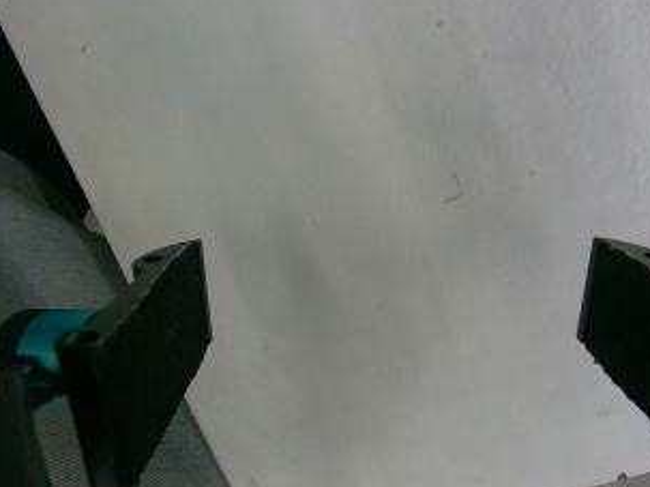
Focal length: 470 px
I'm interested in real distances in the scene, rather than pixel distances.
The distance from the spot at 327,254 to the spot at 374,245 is 1.4 cm.
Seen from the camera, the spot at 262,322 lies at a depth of 14.4 cm.
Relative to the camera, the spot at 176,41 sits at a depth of 12.9 cm.
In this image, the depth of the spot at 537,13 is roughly 12.0 cm.
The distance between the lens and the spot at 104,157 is 13.7 cm.
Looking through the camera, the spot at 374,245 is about 13.6 cm away.
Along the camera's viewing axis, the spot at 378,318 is 14.1 cm out.
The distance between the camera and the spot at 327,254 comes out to 13.8 cm.
